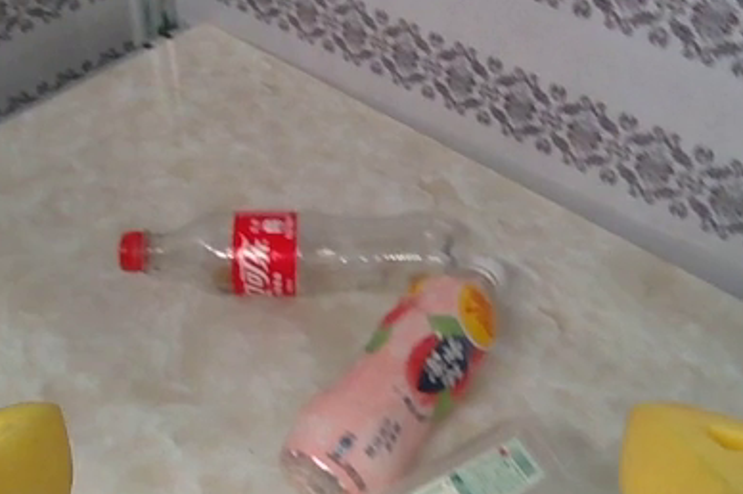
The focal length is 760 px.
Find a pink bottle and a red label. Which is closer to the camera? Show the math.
Pink bottle: pixel (357, 435), depth ≈ 41.2 cm
Red label: pixel (263, 234), depth ≈ 53.0 cm
Comparison: 41.2 < 53.0
Closer to the camera: pink bottle
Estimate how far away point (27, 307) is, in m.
0.55
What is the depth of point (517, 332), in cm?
55.1
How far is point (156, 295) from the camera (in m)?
0.56
